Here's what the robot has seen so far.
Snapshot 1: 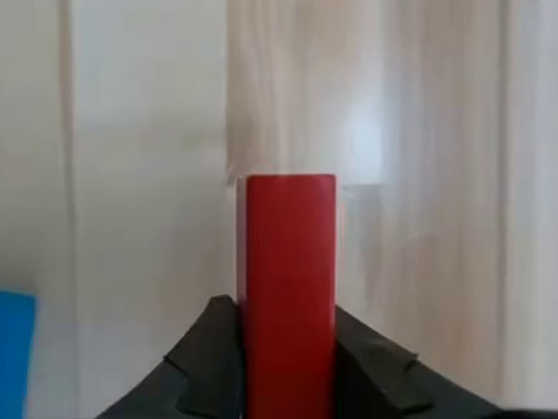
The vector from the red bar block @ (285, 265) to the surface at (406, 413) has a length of 1.2 inches.
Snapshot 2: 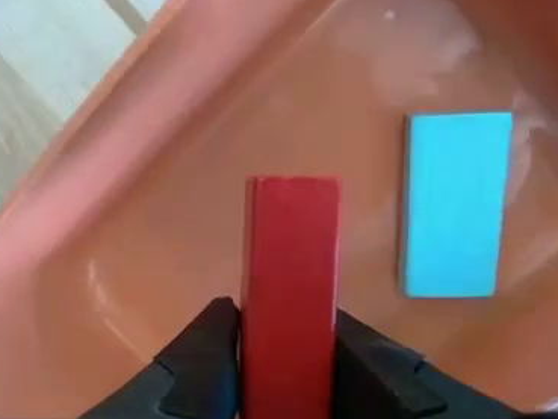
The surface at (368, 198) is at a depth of 7.0 inches.
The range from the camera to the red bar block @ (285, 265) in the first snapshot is 3.3 inches.
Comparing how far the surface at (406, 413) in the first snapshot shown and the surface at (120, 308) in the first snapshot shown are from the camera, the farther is the surface at (120, 308) in the first snapshot shown.
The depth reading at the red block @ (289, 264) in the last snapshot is 3.2 inches.
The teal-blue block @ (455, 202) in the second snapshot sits 6.6 inches from the camera.
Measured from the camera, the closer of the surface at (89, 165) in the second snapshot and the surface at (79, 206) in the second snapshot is the surface at (89, 165) in the second snapshot.
